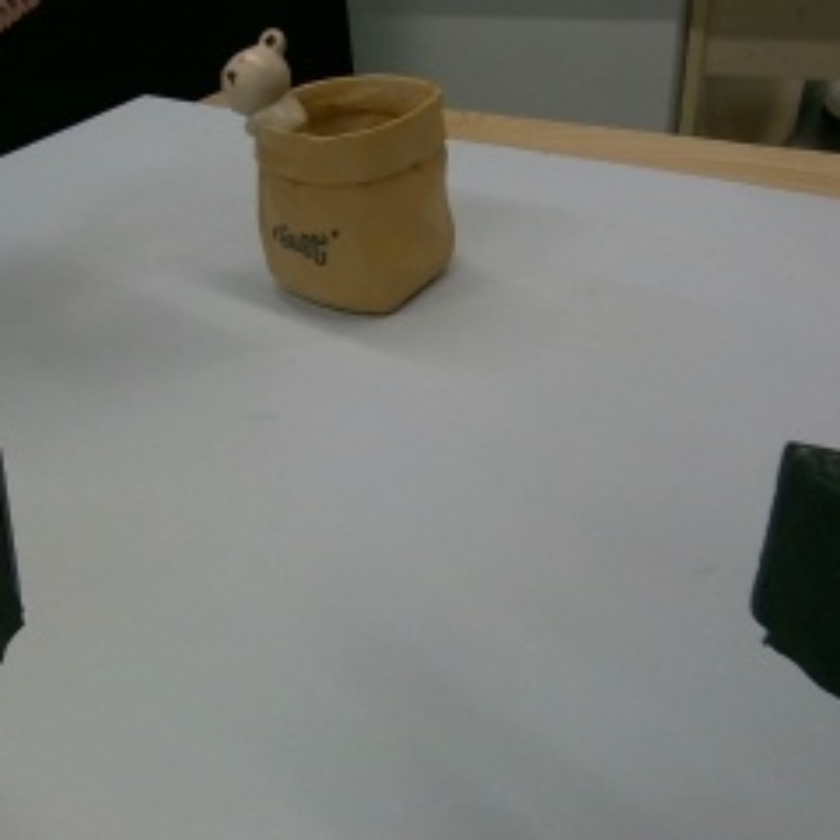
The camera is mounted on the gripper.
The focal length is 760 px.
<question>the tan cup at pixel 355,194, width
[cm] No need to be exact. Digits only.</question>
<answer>7</answer>
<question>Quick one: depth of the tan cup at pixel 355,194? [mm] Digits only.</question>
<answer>282</answer>
